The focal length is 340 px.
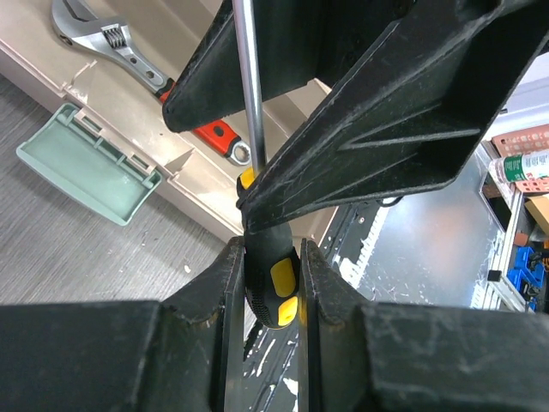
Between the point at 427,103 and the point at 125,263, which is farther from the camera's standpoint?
the point at 125,263

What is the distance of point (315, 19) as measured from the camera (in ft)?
0.457

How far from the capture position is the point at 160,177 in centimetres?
27.9

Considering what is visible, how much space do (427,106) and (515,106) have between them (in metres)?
0.765

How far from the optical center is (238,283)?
111mm

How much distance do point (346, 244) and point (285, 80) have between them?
1.352 feet

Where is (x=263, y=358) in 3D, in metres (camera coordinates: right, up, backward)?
(-0.014, -0.195, -0.433)

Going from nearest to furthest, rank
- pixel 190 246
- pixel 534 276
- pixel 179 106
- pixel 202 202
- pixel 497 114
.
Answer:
pixel 497 114 → pixel 179 106 → pixel 202 202 → pixel 190 246 → pixel 534 276

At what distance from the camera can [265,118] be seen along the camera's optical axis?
0.459m

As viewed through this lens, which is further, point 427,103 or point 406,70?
point 427,103

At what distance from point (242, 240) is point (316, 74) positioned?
89 millimetres

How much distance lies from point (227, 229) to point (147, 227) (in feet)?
0.351

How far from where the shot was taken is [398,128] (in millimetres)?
105

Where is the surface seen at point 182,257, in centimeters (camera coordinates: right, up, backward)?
(-10.6, -5.8, -38.6)

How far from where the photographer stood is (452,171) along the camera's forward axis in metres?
0.123

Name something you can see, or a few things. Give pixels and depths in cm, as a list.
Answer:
- screwdriver (271,275): 12.9 cm

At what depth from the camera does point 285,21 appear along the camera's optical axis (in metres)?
0.130

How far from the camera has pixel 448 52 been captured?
0.081 metres
